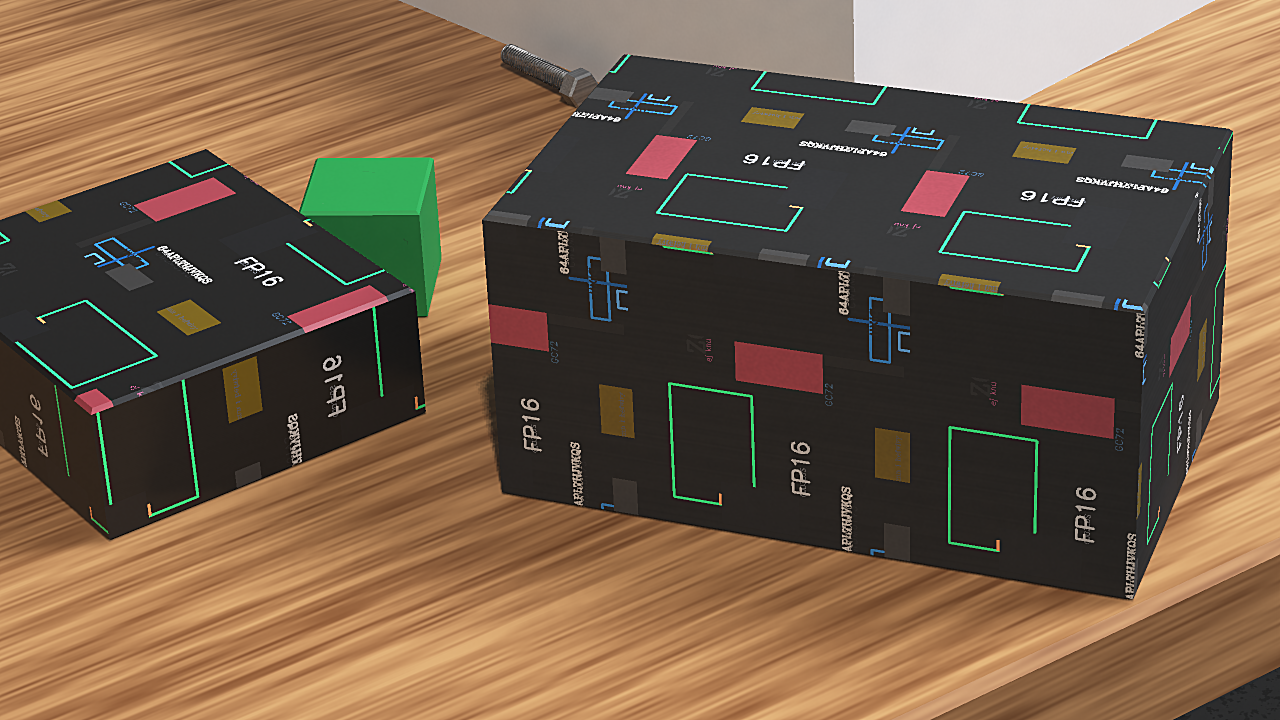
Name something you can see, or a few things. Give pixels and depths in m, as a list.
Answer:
- bolt [551, 74]: 0.781 m

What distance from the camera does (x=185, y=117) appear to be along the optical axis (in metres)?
0.78

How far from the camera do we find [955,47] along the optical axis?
2.448 feet

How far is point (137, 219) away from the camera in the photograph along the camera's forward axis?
0.68 m

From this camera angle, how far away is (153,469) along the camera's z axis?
0.63 metres

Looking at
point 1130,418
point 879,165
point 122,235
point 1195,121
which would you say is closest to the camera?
point 1130,418

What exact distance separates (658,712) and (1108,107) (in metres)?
0.25

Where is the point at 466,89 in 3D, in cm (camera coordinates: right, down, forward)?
(-4.1, -6.4, 78.8)

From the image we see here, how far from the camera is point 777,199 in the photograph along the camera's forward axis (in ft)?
1.99

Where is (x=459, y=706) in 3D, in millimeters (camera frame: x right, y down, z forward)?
(-31, 60, 578)

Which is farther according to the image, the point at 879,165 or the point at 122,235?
the point at 122,235

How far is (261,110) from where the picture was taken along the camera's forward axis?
0.78m

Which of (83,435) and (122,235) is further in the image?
(122,235)

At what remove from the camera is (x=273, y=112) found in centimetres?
78.2

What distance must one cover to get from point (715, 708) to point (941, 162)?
113 mm

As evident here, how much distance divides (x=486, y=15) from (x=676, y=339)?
226mm

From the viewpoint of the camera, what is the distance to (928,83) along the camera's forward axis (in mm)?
744

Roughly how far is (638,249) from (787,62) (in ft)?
0.50
